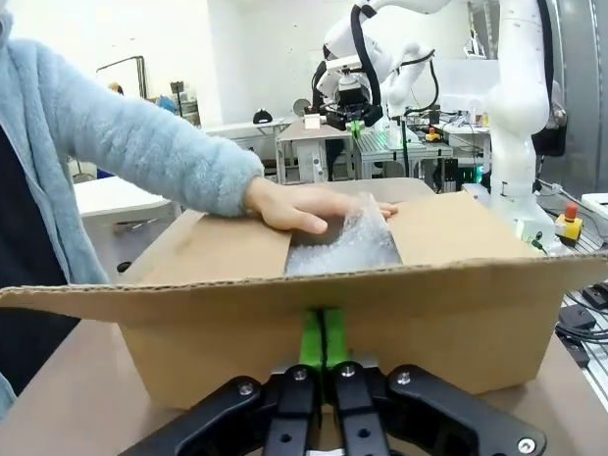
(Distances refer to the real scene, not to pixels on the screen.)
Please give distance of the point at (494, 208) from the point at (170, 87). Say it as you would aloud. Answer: Five hundred sixteen centimetres.
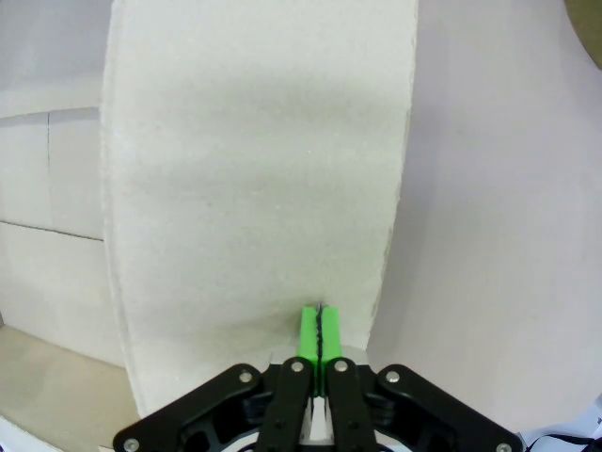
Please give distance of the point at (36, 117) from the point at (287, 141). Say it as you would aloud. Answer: Twenty-three centimetres.
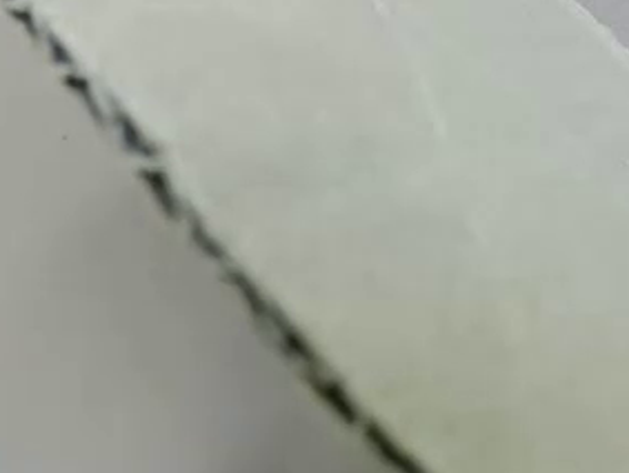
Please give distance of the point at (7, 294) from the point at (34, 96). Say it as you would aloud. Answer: Seven centimetres.
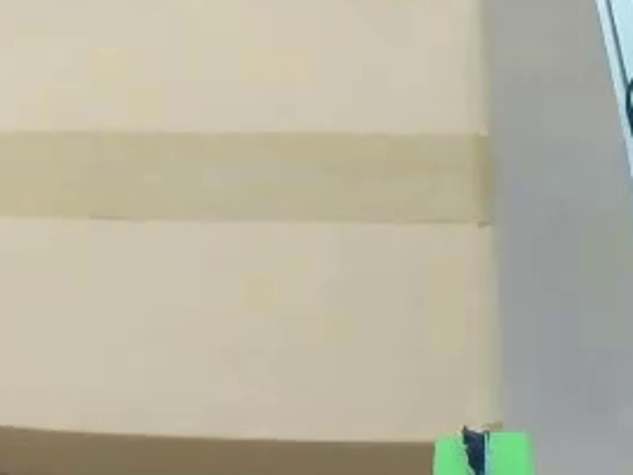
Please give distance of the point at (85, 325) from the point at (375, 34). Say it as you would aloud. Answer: Twenty-one centimetres.
